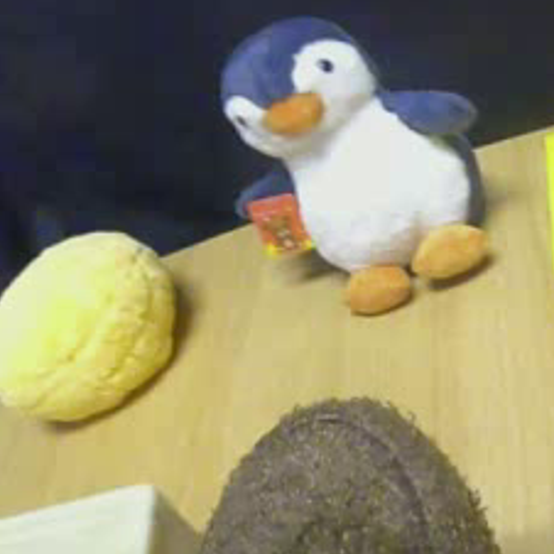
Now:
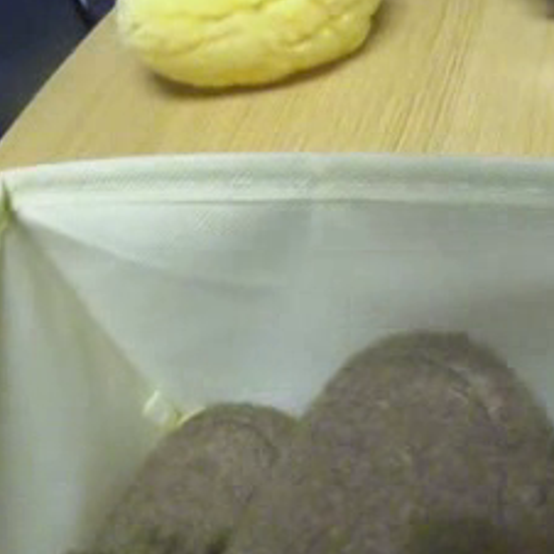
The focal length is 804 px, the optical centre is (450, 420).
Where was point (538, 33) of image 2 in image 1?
[294, 296]
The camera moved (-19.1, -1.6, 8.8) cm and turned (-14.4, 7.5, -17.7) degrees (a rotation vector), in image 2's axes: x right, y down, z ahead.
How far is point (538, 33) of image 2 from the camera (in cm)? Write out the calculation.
In image 1: (294, 296)
Lens distortion: too large to triangulate
Depth ≈ 45.0 cm
